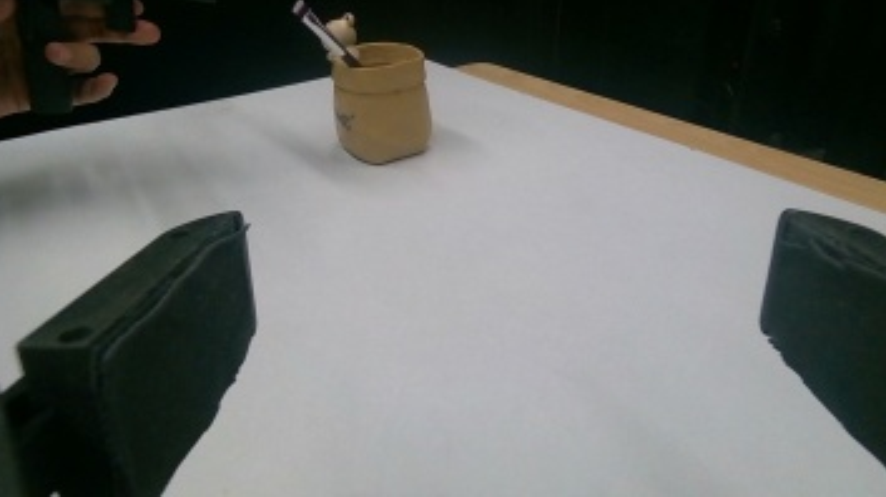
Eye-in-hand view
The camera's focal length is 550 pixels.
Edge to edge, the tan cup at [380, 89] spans 7.4 cm.
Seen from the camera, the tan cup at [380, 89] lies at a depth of 39.8 cm.
